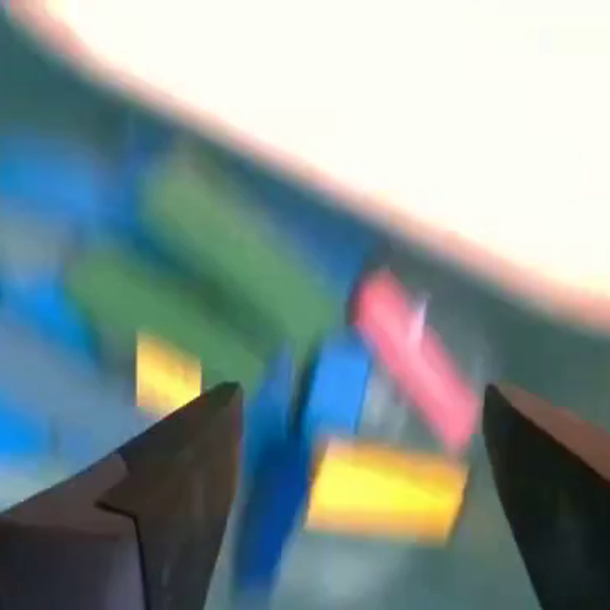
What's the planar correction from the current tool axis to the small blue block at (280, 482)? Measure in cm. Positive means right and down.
(-2.5, 10.0)
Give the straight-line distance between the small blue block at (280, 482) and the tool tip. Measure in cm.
14.5
